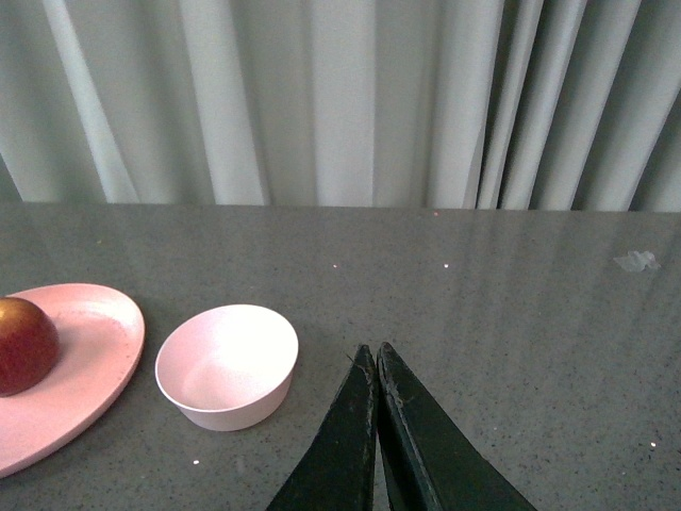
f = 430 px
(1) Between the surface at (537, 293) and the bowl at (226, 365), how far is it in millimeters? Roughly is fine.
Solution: Roughly 367 mm in a straight line.
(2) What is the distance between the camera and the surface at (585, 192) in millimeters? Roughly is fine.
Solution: I'd estimate 680 mm.
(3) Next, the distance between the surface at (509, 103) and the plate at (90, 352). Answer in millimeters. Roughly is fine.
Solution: It comes to 591 mm.
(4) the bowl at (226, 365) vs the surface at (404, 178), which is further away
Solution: Looks like the surface at (404, 178).
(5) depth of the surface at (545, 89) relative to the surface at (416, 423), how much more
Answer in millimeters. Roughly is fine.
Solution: The surface at (545, 89) sits 489 mm further back.
